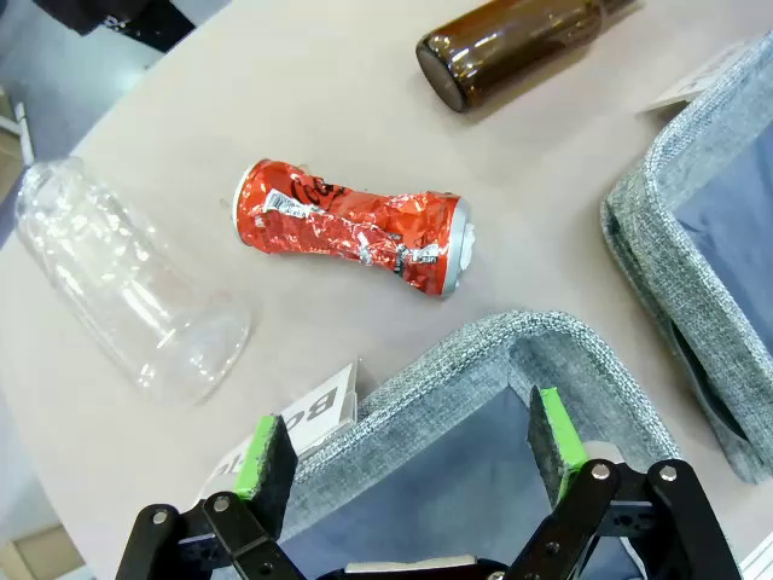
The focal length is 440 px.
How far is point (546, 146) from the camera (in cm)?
24.7
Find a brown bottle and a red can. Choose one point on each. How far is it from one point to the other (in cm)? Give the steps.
Brown bottle: pixel (500, 41), depth ~ 21.1 cm
Red can: pixel (417, 236), depth ~ 20.5 cm
Difference in the image plane ~ 12.4 cm
Depth difference = 21.1 - 20.5 = 0.6 cm
Straight-line distance = sqrt(difference in the image plane**2 + depth difference**2) = sqrt(12.4**2 + 0.6**2) = 12.4 cm
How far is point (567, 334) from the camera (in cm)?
16.1
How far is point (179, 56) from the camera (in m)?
0.303
